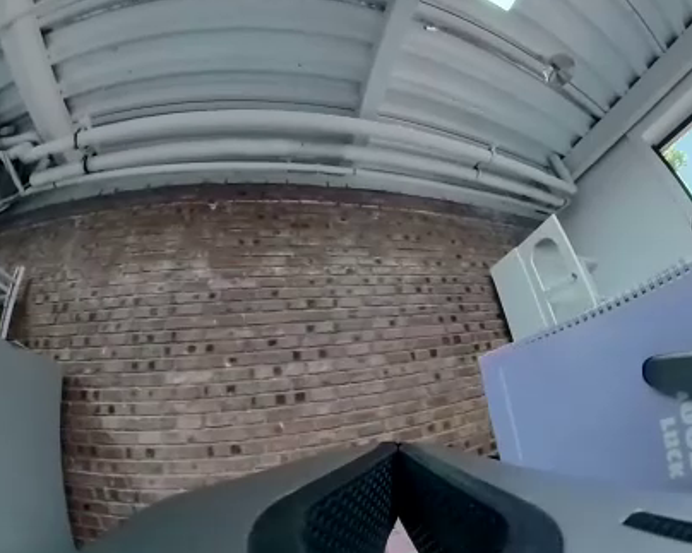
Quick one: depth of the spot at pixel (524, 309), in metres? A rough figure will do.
Depth: 1.2 m.

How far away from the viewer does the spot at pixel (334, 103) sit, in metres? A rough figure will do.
The depth is 1.5 m.

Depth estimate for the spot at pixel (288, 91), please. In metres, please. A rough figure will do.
Its depth is about 1.4 m.

